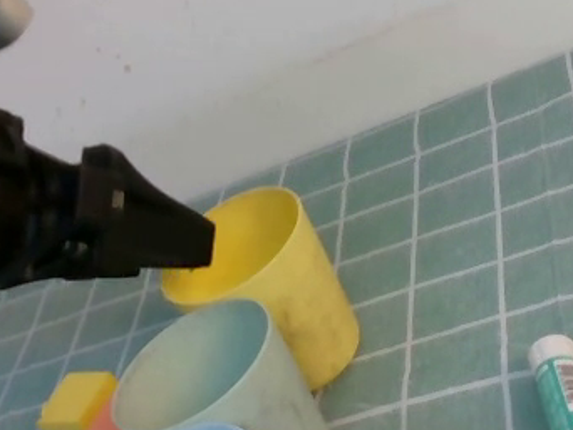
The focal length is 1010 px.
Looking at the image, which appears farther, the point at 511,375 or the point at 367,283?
the point at 367,283

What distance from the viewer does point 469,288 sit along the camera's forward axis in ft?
1.639

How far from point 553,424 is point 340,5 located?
0.979ft

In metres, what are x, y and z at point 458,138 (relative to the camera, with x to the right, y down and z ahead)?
(0.101, -0.045, 0.598)

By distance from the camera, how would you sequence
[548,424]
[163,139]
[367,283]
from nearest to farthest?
[548,424], [367,283], [163,139]

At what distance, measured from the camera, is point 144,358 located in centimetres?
45.0

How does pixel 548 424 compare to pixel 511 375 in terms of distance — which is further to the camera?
pixel 511 375

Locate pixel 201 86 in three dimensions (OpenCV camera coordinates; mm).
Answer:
(-53, -80, 636)

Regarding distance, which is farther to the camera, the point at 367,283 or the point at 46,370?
the point at 46,370

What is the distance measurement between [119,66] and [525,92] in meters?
0.245

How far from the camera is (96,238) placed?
1.259ft

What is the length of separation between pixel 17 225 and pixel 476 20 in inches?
13.14

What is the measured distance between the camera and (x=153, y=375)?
0.451 meters

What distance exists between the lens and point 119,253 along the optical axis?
393 millimetres

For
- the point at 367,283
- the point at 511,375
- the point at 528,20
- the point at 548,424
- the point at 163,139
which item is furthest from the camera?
the point at 163,139

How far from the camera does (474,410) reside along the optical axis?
1.443 ft

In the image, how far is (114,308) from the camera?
0.624 metres

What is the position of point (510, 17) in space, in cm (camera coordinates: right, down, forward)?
(13.0, -11.5, 59.7)

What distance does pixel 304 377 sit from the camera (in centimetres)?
44.5

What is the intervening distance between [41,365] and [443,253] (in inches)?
10.20

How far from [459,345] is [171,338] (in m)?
0.136

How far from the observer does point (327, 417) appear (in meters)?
0.482

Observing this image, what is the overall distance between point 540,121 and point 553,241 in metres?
0.102
